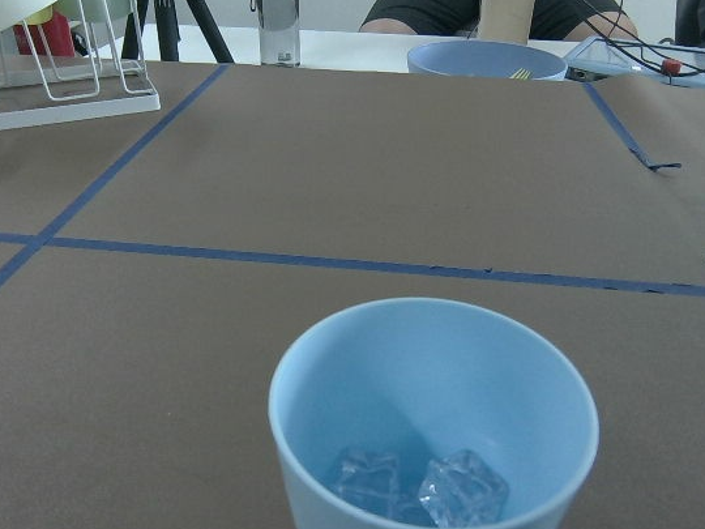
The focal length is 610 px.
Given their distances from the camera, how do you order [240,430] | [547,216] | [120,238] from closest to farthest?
[240,430] → [120,238] → [547,216]

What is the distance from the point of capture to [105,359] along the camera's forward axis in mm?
279

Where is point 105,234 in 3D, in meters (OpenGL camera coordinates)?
(-0.153, 0.019, -0.376)

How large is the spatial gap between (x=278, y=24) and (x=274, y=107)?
1.605ft

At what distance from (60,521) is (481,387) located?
15.3 cm

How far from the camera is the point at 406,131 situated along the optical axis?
0.537m

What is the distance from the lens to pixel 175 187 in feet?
1.426

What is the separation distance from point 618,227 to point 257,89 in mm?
390

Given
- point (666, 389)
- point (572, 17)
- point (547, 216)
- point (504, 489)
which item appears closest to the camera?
point (504, 489)

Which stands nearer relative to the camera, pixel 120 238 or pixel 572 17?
pixel 120 238

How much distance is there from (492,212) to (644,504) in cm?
22.8

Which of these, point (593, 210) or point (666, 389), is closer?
point (666, 389)

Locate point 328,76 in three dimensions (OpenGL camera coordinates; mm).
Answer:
(-27, 208, -677)

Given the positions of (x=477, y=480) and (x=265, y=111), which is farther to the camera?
(x=265, y=111)

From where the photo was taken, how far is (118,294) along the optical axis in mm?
323

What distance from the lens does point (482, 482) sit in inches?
7.19

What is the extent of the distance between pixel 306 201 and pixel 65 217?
6.15 inches

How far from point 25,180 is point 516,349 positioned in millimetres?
399

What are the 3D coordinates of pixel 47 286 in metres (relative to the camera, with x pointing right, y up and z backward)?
(-0.165, -0.012, -0.327)

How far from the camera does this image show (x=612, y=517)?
21.5 cm

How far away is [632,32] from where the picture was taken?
129.4 cm

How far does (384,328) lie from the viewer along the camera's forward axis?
0.177m

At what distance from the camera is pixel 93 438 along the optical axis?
240 millimetres
